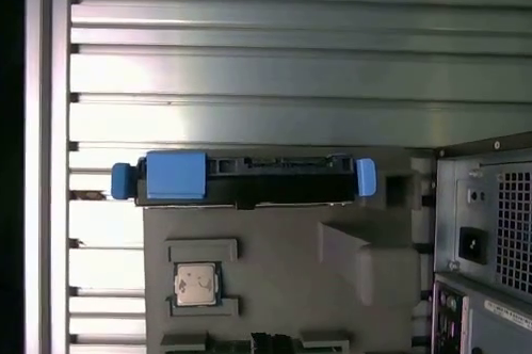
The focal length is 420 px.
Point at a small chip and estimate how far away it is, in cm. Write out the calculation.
Position in the image: (196, 288)
Endpoints: (175, 284), (218, 284)
Size in pixels = 218 - 175 = 43 px
Physical size ~ 3.3 cm
Distance = focal length * physical size / size in pixels = 420 * 3.3 / 43 = 32.2 cm
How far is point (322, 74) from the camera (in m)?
0.35
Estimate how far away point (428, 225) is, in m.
0.35
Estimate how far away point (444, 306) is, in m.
0.32
